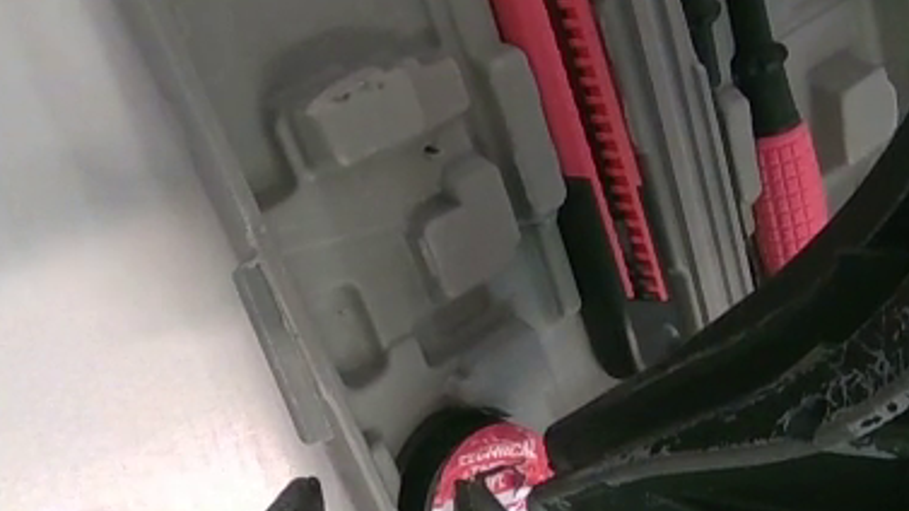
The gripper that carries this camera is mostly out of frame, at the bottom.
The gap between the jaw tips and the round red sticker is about 9.4 cm.
